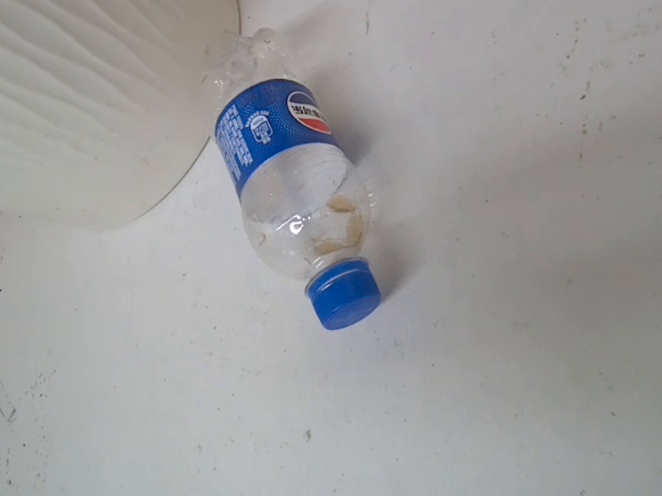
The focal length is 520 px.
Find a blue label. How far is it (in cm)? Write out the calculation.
Position in the image: (269, 118)
Edges: (222, 152), (316, 105)
Apparent size = √((316 − 222)² + (152 − 105)²) = 105 px
Real size ≈ 5.1 cm
Depth = focal length × real size ÷ apparent size = 520 × 5.1 ÷ 105 = 25.3 cm
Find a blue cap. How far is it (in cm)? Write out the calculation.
Position in the image: (340, 291)
Edges: (314, 308), (374, 278)
Apparent size = √((374 − 314)² + (308 − 278)²) = 67 px
Real size ≈ 2.9 cm
Depth = focal length × real size ÷ apparent size = 520 × 2.9 ÷ 67 = 22.5 cm
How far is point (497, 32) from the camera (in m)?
0.260
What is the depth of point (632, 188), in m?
0.213
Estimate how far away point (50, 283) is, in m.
0.403
